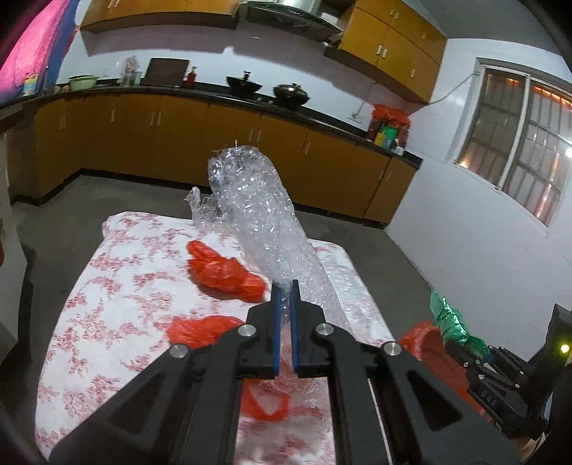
[request] Check whether the surface at (276, 59) lies at a greater depth than the surface at (216, 116). Write 1 for yes and 0 for no.
[reply] 1
[request] I want to know how far the surface at (357, 247) is from the camera. (in m) A rough figure will do.
[reply] 1.7 metres.
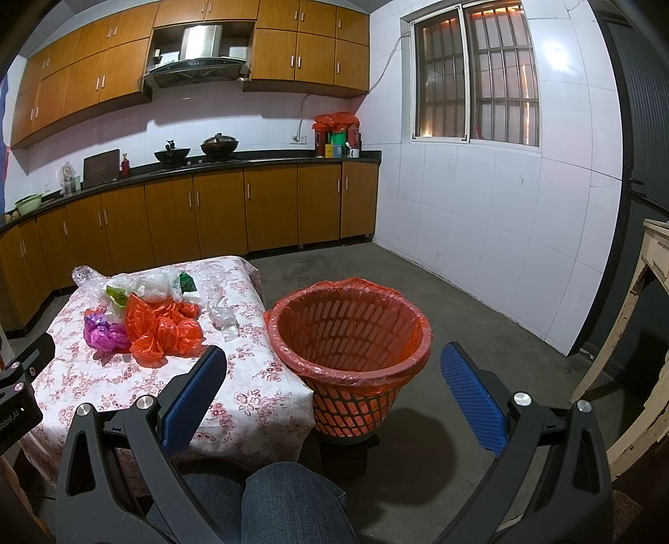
[request] Check whether the surface at (192, 234) lies at a greater depth than the surface at (368, 401). Write 1 for yes and 0 for no.
[reply] 1
[request] I want to know how far the surface at (269, 287) is from the camera. (in m) A rough figure will do.
[reply] 1.6 metres.
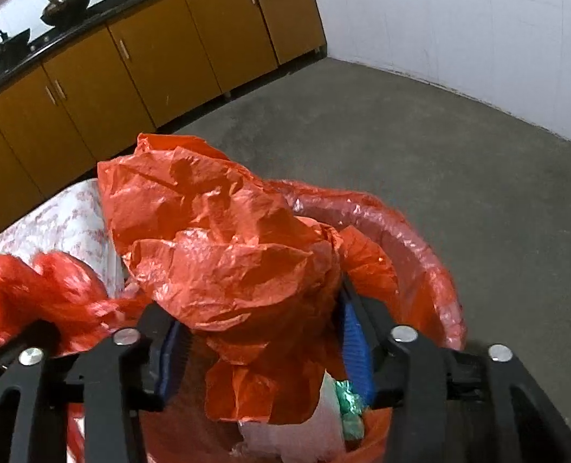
[request] Check whether the surface at (322, 353) lies at a greater depth than the surface at (234, 70). Write 1 for yes and 0 for no.
[reply] 0
[request] I want to know how far the surface at (355, 99) is from the camera. (in m) A rough figure will do.
[reply] 1.4 metres.
